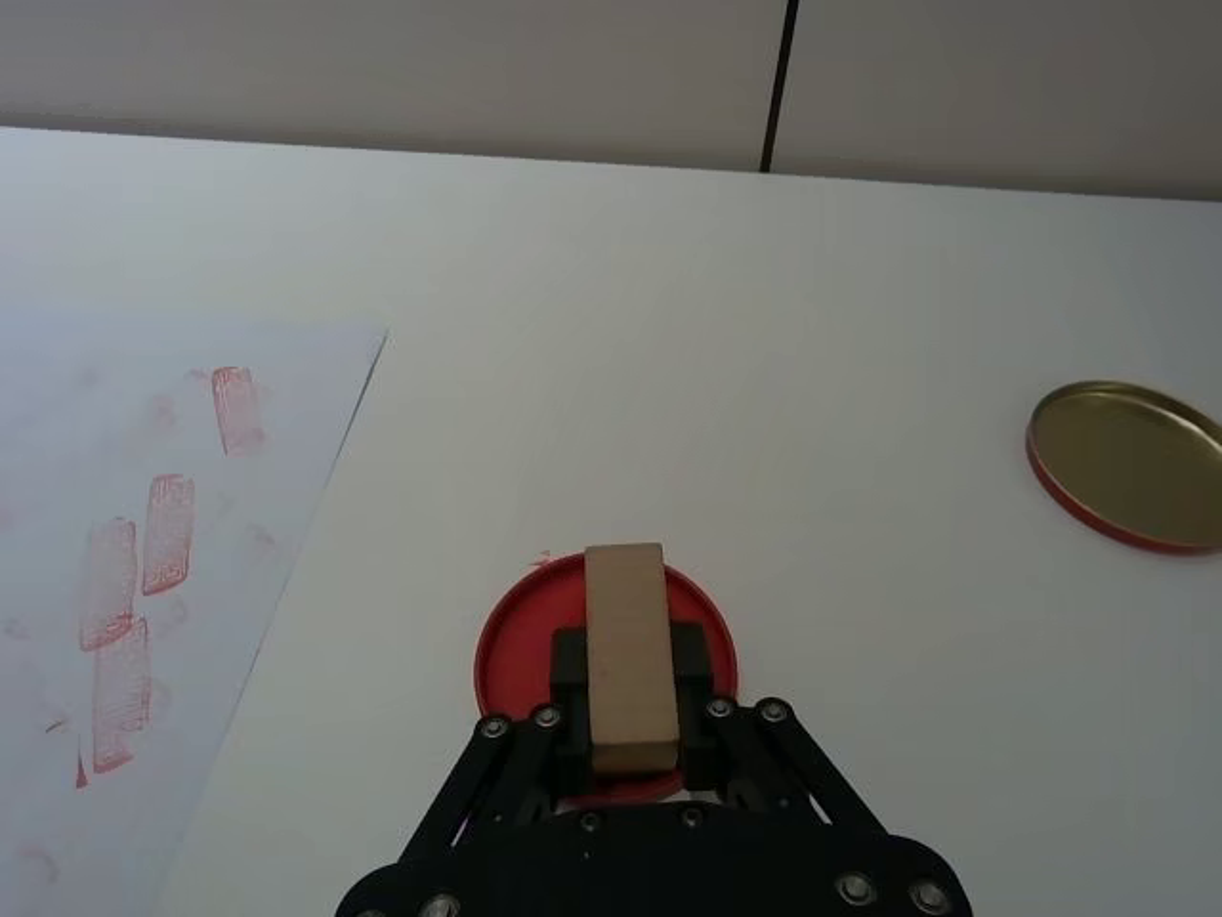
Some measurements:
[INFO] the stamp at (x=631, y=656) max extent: 4.9 cm
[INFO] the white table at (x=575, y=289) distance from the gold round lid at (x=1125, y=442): 18.8 cm
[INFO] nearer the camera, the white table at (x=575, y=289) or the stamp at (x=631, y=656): the stamp
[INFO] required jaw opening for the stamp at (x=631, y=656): 1.8 cm
